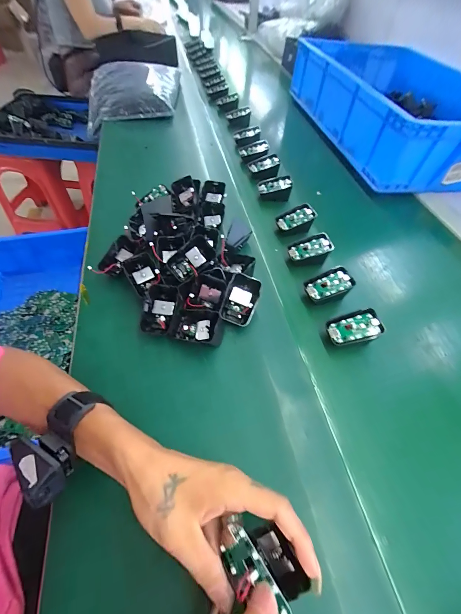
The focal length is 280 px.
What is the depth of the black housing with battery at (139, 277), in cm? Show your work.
Opposite edges: (123, 263), (144, 296)
Physical size ≈ 5.9 cm
Size in the image = √((144 - 123)² + (296 - 263)²) = 39 px
Distance = focal length · physical size / size in the image = 280 · 5.9 / 39 = 42.4 cm
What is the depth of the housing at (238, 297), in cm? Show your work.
Opposite edges: (248, 276), (232, 324)
Physical size ≈ 7.2 cm
Size in the image = √((248 - 232)² + (324 - 276)²) = 51 px
Distance = focal length · physical size / size in the image = 280 · 7.2 / 51 = 39.5 cm
